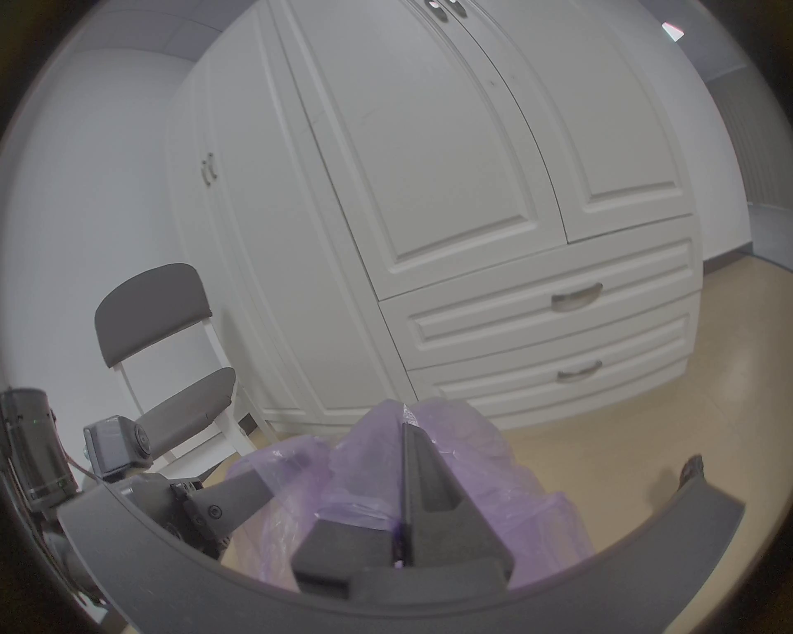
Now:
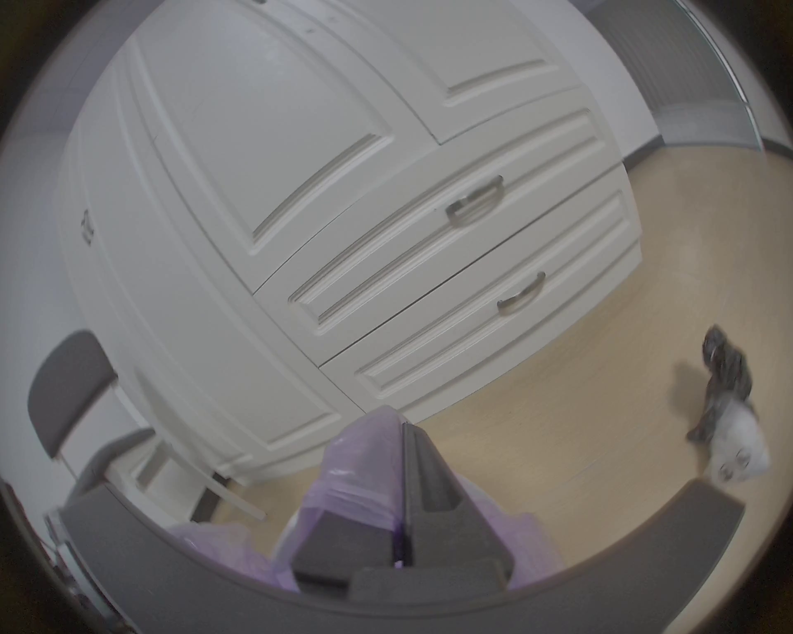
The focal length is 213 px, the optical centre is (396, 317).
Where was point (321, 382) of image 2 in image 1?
[403, 381]
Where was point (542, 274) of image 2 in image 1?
[599, 362]
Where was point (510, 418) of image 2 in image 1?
[532, 460]
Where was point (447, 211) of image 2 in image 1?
[553, 298]
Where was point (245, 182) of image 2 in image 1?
[404, 211]
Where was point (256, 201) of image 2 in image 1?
[409, 232]
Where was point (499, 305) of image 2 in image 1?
[559, 374]
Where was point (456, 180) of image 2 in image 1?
[568, 276]
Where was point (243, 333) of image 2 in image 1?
[355, 324]
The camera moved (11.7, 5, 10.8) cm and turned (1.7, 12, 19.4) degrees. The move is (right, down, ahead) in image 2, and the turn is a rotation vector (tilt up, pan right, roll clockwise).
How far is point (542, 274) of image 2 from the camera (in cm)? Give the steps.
In image 1: (599, 362)
Lens distortion: too large to triangulate
Depth by eye ≈ 33.9 cm
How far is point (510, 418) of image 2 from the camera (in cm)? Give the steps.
In image 1: (532, 460)
Lens distortion: too large to triangulate
Depth by eye ≈ 34.8 cm
